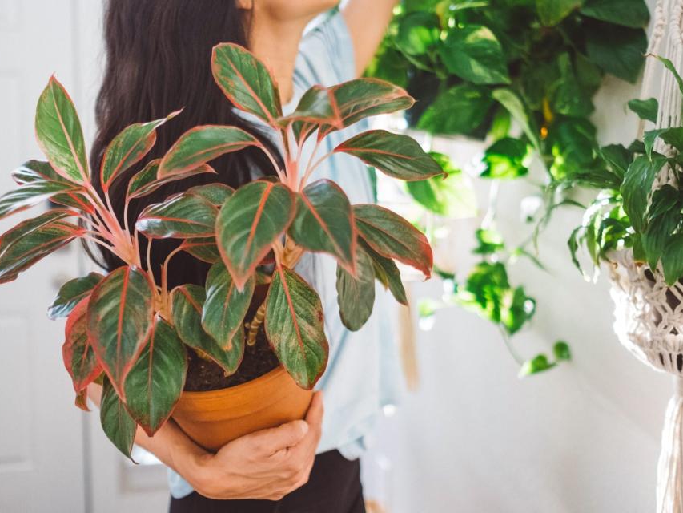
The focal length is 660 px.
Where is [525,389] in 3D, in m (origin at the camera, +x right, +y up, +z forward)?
(0.41, -0.30, 1.48)

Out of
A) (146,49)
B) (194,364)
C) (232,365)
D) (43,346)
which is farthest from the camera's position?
(43,346)

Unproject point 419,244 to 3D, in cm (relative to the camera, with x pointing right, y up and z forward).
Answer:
(7, 1, 59)

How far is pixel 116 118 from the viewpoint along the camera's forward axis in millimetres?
907

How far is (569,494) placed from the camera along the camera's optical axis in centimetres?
130

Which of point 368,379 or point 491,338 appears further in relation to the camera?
point 491,338

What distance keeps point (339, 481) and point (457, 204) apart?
545 mm

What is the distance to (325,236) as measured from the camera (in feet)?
1.49

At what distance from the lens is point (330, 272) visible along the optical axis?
3.46ft

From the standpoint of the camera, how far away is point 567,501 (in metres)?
1.31

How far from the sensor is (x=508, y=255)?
1.48m

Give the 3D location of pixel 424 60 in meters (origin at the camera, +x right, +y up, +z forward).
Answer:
(0.16, 0.37, 1.27)

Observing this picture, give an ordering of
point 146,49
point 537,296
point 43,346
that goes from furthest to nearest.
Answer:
point 43,346, point 537,296, point 146,49

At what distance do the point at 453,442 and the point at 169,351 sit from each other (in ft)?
4.65

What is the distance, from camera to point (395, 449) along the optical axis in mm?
2256

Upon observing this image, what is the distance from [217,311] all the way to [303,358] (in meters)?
0.09

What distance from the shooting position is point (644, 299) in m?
0.75

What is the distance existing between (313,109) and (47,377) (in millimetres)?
2102

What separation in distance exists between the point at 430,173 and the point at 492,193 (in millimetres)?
801

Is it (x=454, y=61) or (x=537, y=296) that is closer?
(x=454, y=61)

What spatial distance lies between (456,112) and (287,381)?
678mm

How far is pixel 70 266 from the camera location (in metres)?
2.27

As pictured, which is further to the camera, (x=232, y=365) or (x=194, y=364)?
(x=194, y=364)
